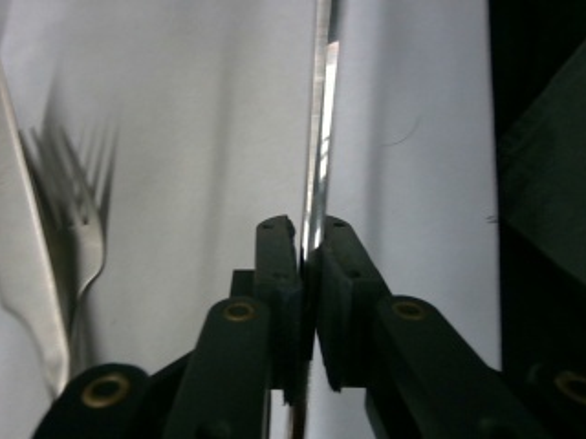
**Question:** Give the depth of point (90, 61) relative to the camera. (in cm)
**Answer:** Roughly 17.4 centimetres

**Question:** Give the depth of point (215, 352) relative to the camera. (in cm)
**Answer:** Roughly 6.0 centimetres

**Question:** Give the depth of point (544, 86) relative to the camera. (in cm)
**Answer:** Roughly 21.2 centimetres

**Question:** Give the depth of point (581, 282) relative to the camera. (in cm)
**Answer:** Roughly 19.9 centimetres

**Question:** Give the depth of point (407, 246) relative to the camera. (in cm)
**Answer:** Roughly 15.4 centimetres

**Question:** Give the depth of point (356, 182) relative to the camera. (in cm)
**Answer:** Roughly 15.9 centimetres

